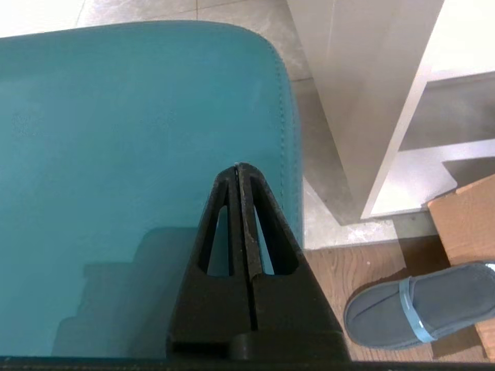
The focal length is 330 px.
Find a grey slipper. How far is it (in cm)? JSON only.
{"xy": [433, 304], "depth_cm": 54.1}
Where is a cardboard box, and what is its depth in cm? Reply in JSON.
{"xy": [483, 221], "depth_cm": 55.9}
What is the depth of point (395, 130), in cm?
52.5
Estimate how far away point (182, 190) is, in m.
0.17
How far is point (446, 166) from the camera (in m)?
0.69
